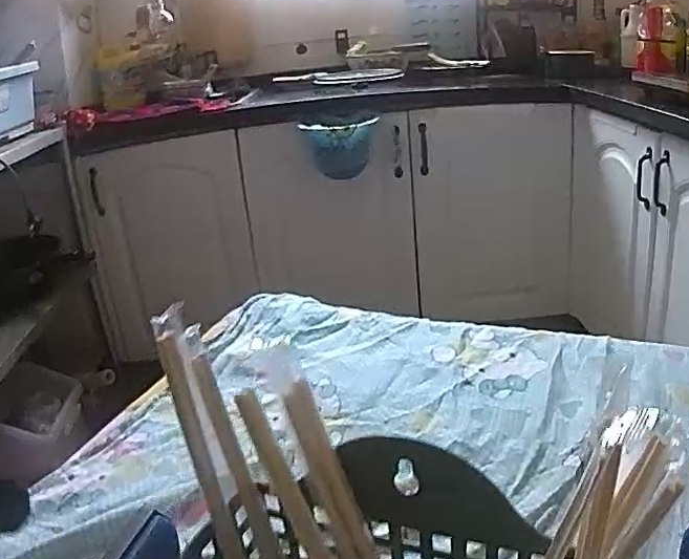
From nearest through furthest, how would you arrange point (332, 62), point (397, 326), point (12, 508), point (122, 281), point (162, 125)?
1. point (12, 508)
2. point (397, 326)
3. point (162, 125)
4. point (122, 281)
5. point (332, 62)

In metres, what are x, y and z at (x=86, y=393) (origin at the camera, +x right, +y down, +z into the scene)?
(-0.572, 0.236, 1.322)

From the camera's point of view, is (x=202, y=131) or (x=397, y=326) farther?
(x=202, y=131)

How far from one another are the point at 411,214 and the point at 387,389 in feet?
3.416

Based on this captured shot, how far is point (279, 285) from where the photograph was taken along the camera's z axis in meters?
1.642

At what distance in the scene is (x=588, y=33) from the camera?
1.822 meters

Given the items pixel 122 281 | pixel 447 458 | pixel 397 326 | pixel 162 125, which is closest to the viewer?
pixel 447 458

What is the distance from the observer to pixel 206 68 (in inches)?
72.42

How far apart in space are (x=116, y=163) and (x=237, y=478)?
1.384 m

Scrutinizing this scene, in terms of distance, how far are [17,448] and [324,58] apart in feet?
4.733

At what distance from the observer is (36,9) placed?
5.240 feet

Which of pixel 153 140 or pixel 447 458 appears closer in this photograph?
pixel 447 458

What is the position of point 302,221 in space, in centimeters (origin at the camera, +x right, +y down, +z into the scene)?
(-10.4, -14.2, 158.1)

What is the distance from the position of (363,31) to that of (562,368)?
5.309 feet

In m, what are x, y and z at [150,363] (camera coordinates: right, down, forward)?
(-0.533, 0.218, 1.697)

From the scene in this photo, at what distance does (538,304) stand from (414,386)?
1.205 meters

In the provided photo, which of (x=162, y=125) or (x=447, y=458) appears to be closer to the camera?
(x=447, y=458)

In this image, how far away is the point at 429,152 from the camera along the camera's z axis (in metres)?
1.527

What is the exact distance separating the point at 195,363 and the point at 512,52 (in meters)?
1.823

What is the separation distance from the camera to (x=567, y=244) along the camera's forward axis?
162.7 cm

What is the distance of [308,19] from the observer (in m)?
1.935

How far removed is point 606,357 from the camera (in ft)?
1.905

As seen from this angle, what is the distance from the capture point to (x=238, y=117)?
1.485m
